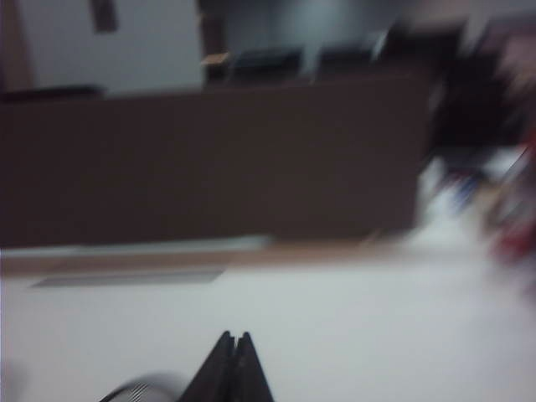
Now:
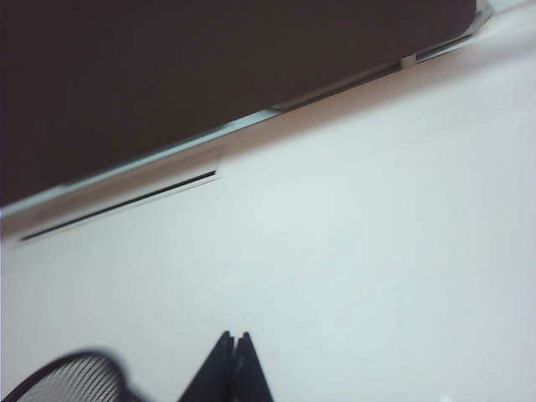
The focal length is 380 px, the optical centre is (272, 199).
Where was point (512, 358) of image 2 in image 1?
out of view
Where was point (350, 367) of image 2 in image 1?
out of view
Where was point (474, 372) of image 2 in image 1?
out of view
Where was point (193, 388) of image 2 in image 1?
on the gripper
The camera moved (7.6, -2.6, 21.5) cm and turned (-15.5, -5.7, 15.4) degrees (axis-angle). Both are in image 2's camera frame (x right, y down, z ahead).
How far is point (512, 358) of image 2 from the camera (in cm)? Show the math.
Same point in image 1: out of view, so can't triangulate
Depth ≈ 21.6 cm
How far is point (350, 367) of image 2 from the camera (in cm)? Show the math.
Same point in image 1: out of view, so can't triangulate
Depth ≈ 24.9 cm
